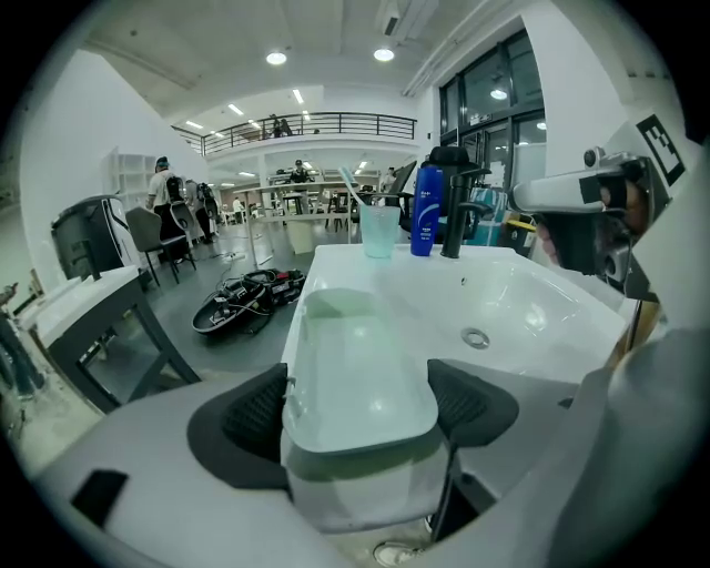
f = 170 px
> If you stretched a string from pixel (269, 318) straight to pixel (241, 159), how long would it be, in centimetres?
568.1 cm
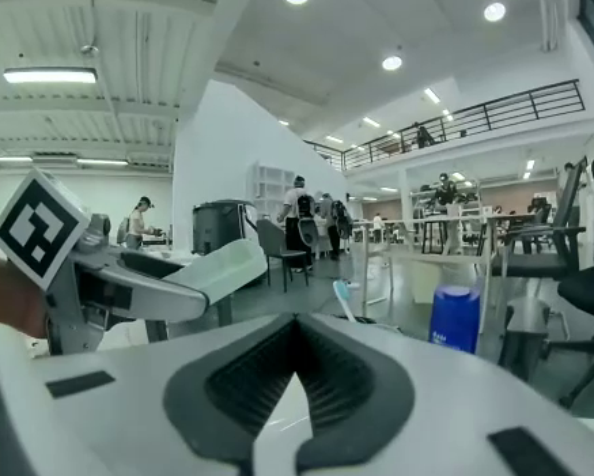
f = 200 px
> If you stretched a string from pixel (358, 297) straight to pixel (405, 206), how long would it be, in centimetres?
410.0 cm
